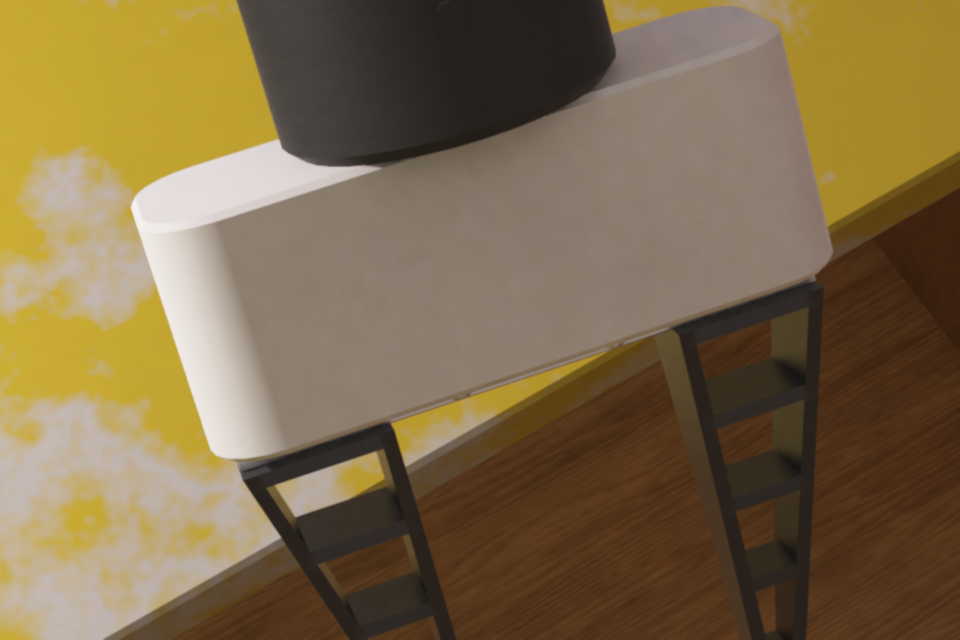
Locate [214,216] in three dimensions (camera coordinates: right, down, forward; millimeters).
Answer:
(-52, -20, 479)

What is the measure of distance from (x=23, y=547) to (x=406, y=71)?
0.33m

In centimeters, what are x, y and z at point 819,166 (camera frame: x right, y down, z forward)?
(11.3, -5.1, 80.7)

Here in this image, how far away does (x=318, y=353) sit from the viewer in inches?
19.30

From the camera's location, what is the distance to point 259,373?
1.604 ft

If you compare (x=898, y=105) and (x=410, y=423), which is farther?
(x=898, y=105)

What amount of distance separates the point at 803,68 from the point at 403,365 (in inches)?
14.30

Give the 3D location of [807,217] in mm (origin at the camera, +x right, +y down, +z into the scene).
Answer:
(68, -21, 507)

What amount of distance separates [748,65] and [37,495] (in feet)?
1.12

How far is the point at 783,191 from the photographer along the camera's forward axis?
1.648 feet

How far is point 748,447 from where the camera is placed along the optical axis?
174.5cm

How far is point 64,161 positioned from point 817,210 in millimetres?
362

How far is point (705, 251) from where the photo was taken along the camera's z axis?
502mm

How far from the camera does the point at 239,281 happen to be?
1.585ft

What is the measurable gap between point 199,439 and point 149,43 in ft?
0.48

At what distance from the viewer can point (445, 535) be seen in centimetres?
171.5

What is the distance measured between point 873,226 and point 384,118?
0.38m

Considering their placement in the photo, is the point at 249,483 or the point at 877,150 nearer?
the point at 249,483

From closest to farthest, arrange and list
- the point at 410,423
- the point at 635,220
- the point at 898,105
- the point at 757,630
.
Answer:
the point at 635,220, the point at 757,630, the point at 410,423, the point at 898,105

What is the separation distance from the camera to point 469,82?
0.47 metres

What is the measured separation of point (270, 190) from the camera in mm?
485

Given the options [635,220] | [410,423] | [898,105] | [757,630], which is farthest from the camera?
[898,105]

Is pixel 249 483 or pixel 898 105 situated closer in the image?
pixel 249 483
